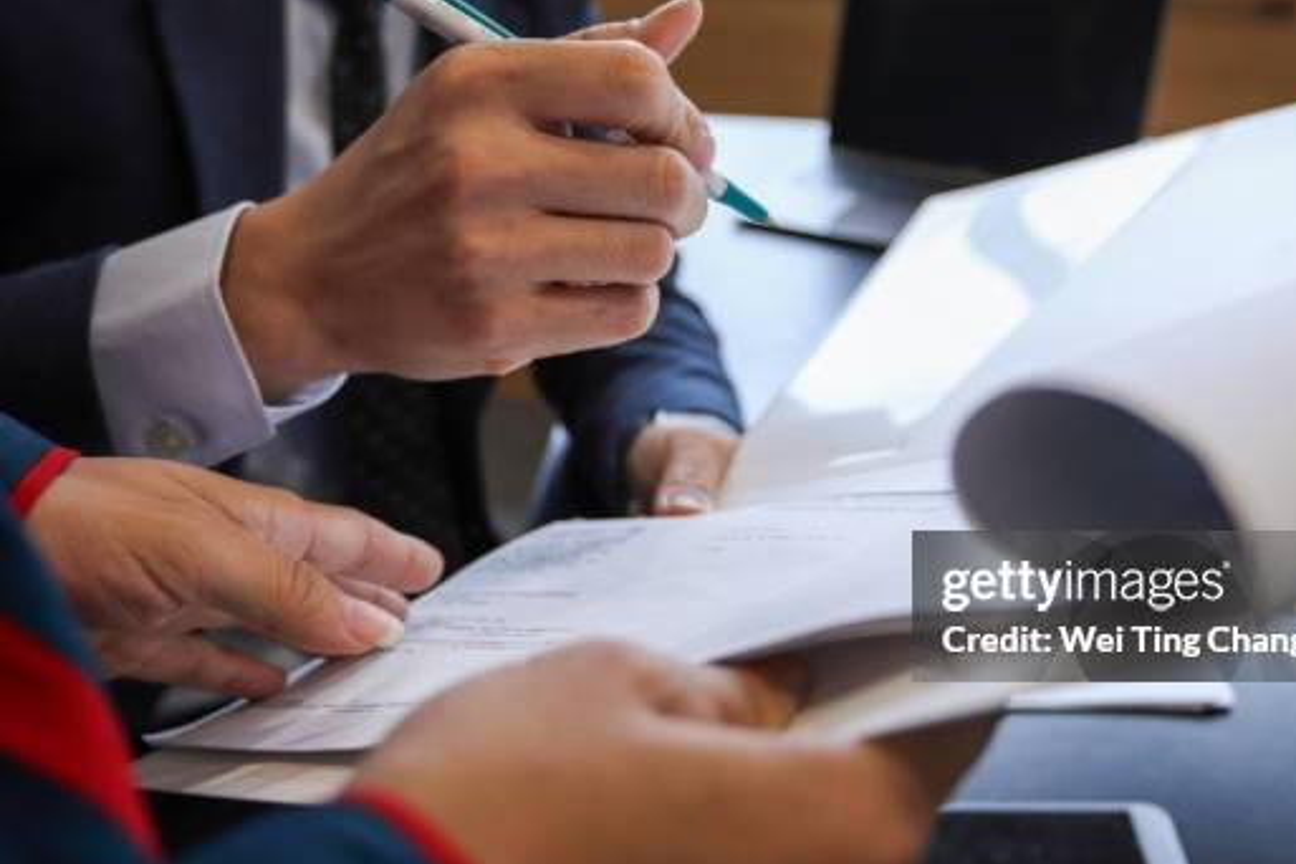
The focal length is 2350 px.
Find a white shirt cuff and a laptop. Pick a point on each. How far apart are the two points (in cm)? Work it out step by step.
White shirt cuff: pixel (180, 352), depth ≈ 82.4 cm
Laptop: pixel (971, 79), depth ≈ 143.4 cm
Gap across the image ≈ 37.6 cm
Depth gap = 143.4 - 82.4 = 61.0 cm
Distance = sqrt(gap across the image^2 + depth gap^2) = sqrt(37.6^2 + 61.0^2) = 71.7 cm
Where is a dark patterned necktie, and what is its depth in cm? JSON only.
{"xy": [377, 402], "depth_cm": 109.5}
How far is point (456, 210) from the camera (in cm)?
75.1
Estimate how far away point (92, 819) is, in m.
0.533
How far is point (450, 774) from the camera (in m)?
0.540
